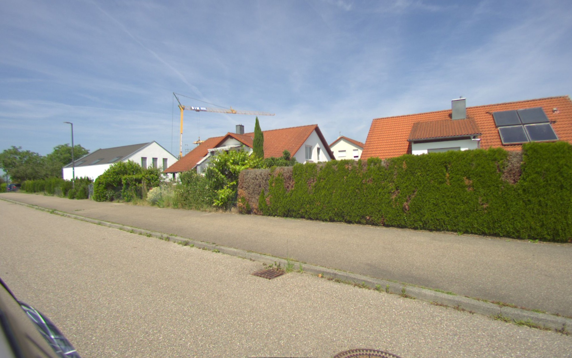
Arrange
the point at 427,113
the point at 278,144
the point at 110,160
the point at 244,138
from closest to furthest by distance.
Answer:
the point at 427,113 < the point at 278,144 < the point at 244,138 < the point at 110,160

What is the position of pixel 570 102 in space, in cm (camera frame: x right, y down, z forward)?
(1744, -444, 1791)

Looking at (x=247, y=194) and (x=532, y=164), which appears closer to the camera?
(x=532, y=164)

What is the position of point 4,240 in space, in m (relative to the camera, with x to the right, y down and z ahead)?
(-7.66, 1.67, 8.20)

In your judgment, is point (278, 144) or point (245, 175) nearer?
point (245, 175)

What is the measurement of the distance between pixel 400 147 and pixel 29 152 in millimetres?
64009

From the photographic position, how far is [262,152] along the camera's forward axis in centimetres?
1968

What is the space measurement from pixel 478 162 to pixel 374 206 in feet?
8.20

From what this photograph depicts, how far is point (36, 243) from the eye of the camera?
760 centimetres

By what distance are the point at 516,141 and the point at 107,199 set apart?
25468 millimetres

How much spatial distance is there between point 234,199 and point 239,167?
126cm

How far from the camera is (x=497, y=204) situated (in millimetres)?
6023

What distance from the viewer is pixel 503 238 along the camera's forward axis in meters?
5.89

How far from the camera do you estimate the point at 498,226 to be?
605 cm

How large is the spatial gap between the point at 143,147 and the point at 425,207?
38662 millimetres

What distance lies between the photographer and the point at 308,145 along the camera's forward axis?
2642cm

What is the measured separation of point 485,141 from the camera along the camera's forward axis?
56.9 feet

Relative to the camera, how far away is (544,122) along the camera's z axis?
55.5 ft

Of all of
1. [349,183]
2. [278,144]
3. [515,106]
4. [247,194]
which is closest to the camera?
[349,183]

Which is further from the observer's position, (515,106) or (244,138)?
(244,138)

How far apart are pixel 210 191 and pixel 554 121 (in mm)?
19227

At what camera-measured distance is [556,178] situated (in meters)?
5.41

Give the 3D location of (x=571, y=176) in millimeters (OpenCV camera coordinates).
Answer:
(5171, -19, 5306)
